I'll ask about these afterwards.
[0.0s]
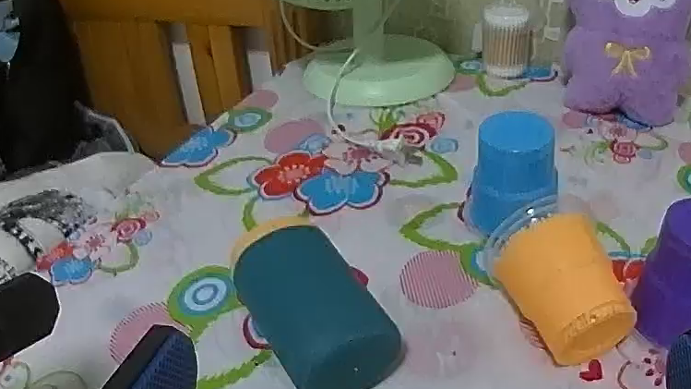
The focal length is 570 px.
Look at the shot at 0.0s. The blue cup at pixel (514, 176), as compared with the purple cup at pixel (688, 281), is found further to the left in the image.
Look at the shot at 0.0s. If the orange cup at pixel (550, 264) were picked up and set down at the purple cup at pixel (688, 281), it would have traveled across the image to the right.
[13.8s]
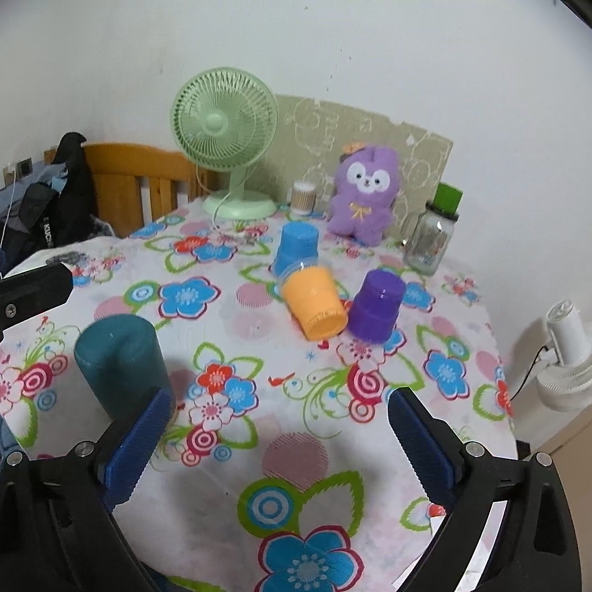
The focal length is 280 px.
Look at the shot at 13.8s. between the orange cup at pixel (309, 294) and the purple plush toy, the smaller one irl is the orange cup.
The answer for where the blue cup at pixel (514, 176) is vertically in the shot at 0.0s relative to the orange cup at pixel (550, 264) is up.
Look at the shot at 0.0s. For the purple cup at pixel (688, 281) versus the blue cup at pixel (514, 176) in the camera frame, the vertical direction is down.
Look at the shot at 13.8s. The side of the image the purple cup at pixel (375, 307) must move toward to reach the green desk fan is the left.
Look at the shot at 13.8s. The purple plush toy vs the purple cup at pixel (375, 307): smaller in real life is the purple cup.
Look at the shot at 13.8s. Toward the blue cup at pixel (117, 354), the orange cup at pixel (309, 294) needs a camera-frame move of 0.140m left, 0.047m down and 0.164m back.
